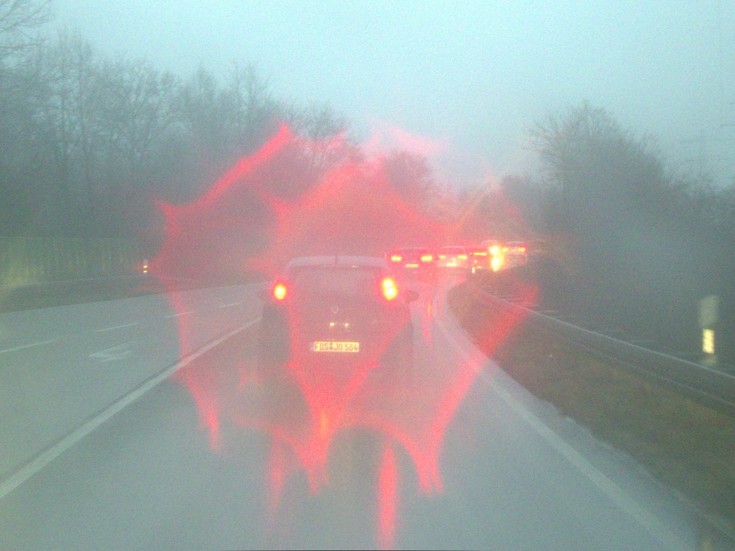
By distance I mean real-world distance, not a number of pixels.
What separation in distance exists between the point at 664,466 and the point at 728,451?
1041mm

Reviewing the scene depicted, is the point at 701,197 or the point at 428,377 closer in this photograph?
the point at 428,377

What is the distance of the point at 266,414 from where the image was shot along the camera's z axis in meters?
15.4

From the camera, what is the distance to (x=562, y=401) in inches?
635

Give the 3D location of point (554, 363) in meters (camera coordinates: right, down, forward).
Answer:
(2.42, 1.13, 20.38)

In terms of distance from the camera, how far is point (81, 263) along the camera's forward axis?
4521cm

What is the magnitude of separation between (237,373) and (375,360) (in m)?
1.38

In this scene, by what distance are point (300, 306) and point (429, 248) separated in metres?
42.2

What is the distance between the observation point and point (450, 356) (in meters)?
15.4

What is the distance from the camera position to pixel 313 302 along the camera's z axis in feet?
50.8

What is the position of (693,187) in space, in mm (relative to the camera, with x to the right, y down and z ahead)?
(6187, -1661, 29984)

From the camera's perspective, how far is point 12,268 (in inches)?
1552

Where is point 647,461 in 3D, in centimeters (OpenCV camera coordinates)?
(211, 139, 1194)

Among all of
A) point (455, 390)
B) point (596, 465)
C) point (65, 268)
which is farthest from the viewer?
point (65, 268)

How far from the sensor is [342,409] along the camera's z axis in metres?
15.4

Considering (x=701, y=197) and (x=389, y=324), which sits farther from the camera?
(x=701, y=197)

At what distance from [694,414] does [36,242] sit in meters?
29.9

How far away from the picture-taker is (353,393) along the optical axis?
15.5 metres

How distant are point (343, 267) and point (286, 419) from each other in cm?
166

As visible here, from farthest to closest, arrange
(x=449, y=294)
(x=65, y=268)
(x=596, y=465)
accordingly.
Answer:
(x=449, y=294) > (x=65, y=268) > (x=596, y=465)

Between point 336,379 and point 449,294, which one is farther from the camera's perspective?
point 449,294

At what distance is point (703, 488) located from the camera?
10144 millimetres

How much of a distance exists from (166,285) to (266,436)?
37840mm
